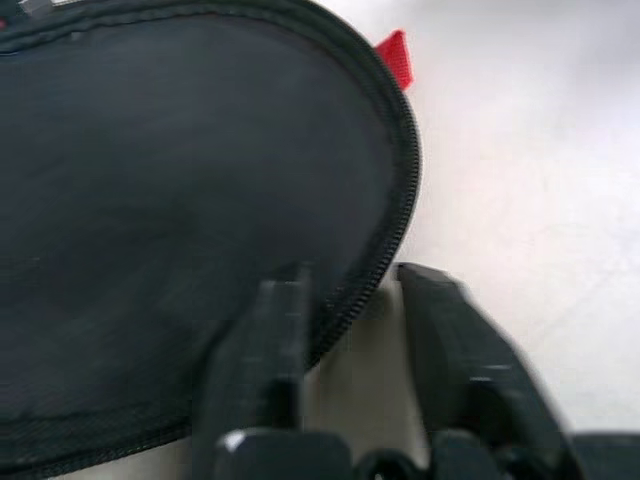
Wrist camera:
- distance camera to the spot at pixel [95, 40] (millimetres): 149
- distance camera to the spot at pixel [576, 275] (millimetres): 110
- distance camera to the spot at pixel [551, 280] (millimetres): 110
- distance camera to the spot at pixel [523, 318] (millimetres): 105
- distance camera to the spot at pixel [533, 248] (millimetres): 116
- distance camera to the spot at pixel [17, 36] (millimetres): 152
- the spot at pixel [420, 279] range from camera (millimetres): 78
